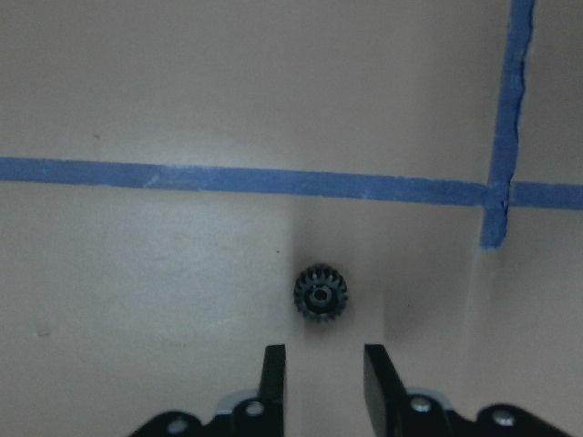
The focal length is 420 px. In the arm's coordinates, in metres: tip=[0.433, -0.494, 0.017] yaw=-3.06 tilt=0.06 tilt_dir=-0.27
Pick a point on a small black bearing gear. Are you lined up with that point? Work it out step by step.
Small black bearing gear: at (319, 291)
Going straight down, the gripper lands at: (323, 345)
Offset right in the picture: about -0.002 m
Offset up in the picture: about 0.026 m
Picture right, in the arm's axes = (cos(yaw), sin(yaw)) = (cos(-3.06), sin(-3.06)) = (-0.997, -0.082)
Picture up, in the arm's axes = (-sin(yaw), cos(yaw)) = (0.082, -0.997)
Move = offset right * picture right + offset up * picture up = -0.002 * (-0.997, -0.082) + 0.026 * (0.082, -0.997) = (0.004, -0.026) m
Goal = tip + move = (0.433, -0.494) + (0.004, -0.026) = (0.437, -0.520) m
Length of the move = sqrt(0.004^2 + (-0.026)^2) = 0.026 m
Lined up (within 0.02 m)? 0.026 >= 0.02, so no
